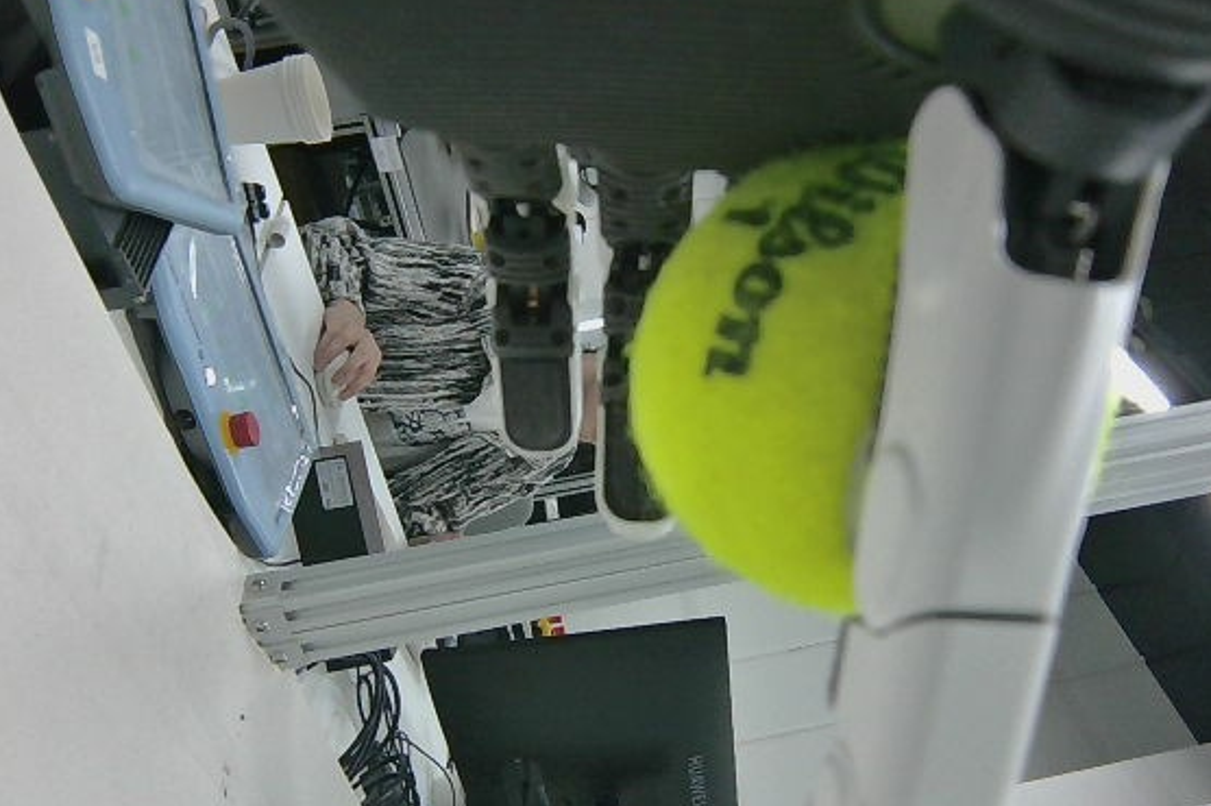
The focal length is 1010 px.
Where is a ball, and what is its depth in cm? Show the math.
Position in the image: (759, 351)
Endpoints: (730, 570), (784, 160)
Apparent span = sqrt((784 - 730)**2 + (570 - 160)**2) = 414 px
True span ~ 4.8 cm
Depth = focal length * true span / apparent span = 1010 * 4.8 / 414 = 11.7 cm
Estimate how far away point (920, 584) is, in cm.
9.6
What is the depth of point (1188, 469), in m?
0.638
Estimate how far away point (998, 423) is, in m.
0.090
